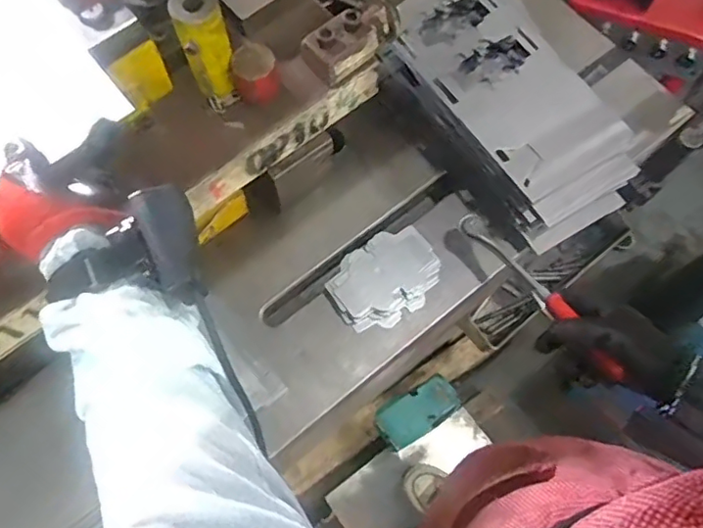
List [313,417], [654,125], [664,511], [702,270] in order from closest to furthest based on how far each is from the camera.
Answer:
[664,511] < [313,417] < [654,125] < [702,270]

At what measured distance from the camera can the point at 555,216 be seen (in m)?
0.597

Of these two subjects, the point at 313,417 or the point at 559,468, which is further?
the point at 313,417

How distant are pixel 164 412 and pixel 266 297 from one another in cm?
32.8

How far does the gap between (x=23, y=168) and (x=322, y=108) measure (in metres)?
0.273

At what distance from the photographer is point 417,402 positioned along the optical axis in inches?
50.80

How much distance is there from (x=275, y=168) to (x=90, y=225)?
256mm

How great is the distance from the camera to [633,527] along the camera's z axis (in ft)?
0.861

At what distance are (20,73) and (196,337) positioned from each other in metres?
0.290

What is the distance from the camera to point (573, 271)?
92.9cm

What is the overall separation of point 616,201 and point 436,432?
35.01 inches

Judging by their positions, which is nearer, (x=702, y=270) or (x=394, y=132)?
(x=394, y=132)

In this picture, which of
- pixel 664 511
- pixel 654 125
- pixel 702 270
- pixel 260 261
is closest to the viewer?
pixel 664 511

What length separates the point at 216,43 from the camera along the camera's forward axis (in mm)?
494

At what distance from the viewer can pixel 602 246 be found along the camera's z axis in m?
0.944

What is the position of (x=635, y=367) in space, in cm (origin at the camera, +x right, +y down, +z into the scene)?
(24.0, 8.8, 47.9)

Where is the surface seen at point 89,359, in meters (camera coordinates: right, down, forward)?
(-0.144, 0.052, 0.313)

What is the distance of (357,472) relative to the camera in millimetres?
1332

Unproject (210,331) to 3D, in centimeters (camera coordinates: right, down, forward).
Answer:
(-8.3, 4.0, 33.6)

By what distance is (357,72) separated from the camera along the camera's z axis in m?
0.558

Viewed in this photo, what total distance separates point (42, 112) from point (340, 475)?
111.3cm

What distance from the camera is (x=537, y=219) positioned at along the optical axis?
592mm

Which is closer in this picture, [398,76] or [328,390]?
[328,390]
